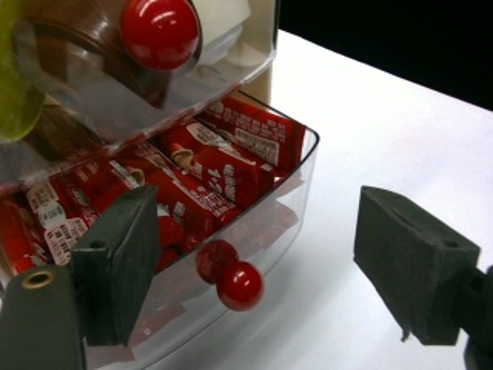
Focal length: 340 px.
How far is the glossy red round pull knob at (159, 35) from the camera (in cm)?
7.5
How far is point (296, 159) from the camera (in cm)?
13.9
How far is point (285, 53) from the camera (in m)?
0.378
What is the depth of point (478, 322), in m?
0.061
